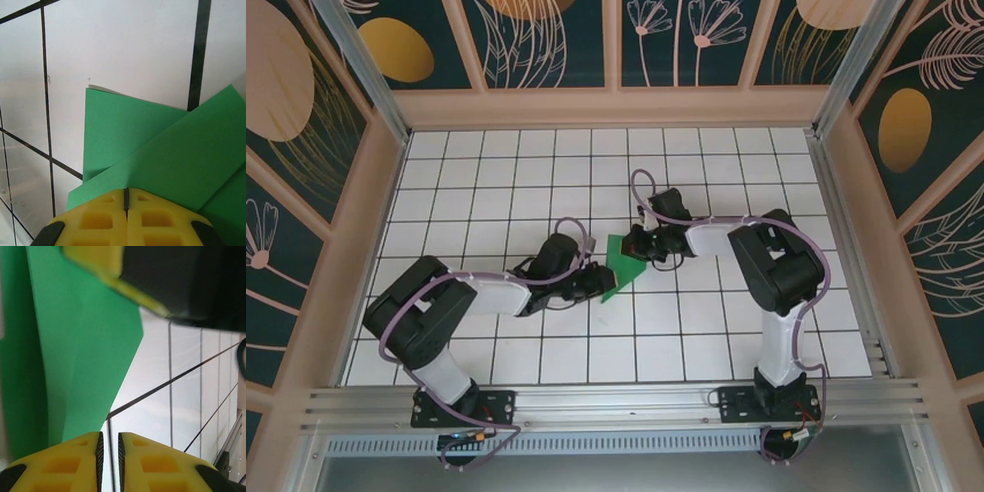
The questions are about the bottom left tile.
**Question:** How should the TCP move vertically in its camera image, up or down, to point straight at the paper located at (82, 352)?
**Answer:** up

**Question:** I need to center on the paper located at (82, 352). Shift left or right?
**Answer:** left

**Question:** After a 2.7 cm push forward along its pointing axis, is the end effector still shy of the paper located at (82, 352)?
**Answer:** yes

